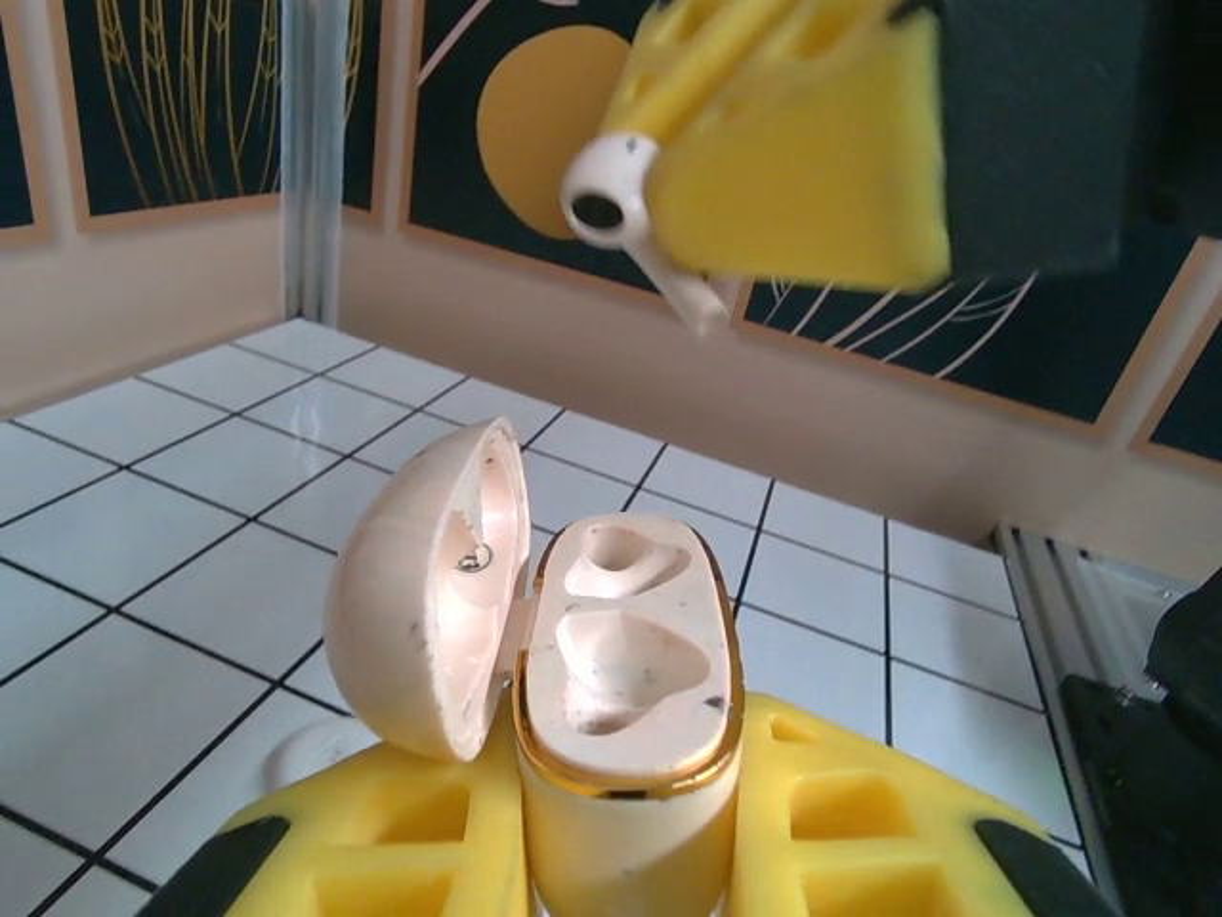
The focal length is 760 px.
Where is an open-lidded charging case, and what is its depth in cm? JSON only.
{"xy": [617, 658], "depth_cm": 8.0}
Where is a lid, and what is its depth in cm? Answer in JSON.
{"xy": [430, 568], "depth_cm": 6.6}
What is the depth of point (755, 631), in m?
0.475
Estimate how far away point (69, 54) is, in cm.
51.4
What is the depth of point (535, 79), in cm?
66.5
